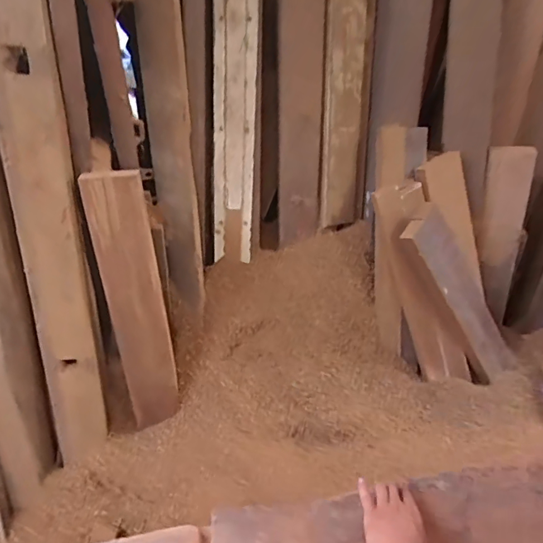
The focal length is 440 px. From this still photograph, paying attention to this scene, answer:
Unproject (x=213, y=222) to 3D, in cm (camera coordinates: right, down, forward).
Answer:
(-16.2, -13.7, 121.9)

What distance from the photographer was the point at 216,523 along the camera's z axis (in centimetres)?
71.1

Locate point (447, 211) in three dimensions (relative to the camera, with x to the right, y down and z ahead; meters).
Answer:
(0.473, -0.161, 1.174)

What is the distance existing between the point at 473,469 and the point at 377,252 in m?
0.628

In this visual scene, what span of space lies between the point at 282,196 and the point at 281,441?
677mm

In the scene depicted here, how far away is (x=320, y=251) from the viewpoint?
1.292m

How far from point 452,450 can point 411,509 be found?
0.630 meters

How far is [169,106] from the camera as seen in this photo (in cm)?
106.1

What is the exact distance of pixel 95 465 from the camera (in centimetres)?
120.1

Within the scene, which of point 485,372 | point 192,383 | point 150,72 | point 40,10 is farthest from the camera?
point 485,372

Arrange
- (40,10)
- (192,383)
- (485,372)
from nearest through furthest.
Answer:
(40,10), (192,383), (485,372)

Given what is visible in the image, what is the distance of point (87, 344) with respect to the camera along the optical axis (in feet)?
3.697

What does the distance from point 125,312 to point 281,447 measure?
0.549 m

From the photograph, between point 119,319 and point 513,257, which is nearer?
point 119,319

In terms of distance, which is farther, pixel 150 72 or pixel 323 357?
pixel 323 357

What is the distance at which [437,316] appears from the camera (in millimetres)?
1330

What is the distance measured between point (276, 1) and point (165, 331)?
845mm

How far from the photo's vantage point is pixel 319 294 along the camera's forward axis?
1.268 m

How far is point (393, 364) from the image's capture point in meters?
1.295

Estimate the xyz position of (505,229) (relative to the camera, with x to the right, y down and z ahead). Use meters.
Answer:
(0.706, -0.127, 1.322)

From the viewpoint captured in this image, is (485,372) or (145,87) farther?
(485,372)

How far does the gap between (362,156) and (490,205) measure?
410mm

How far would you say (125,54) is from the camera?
0.959m
